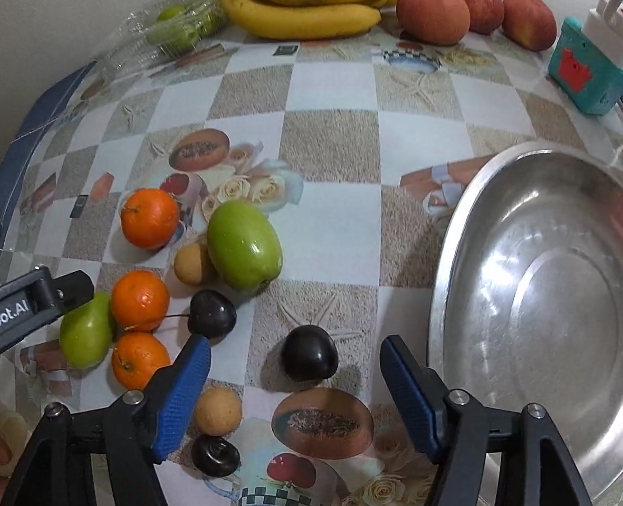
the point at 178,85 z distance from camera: 22.9 cm
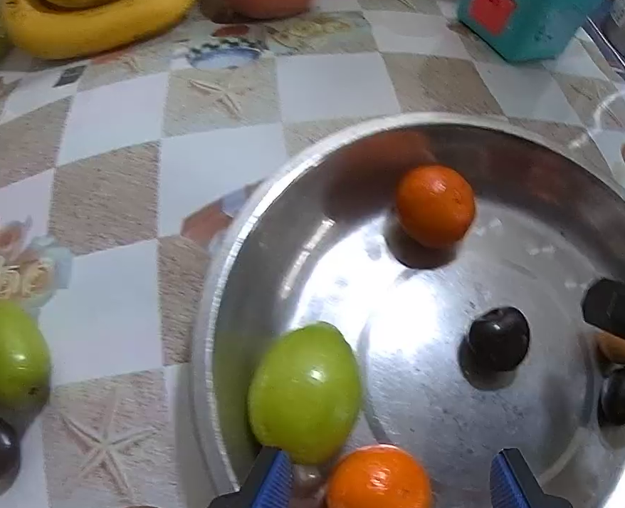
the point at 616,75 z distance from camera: 28.8 cm
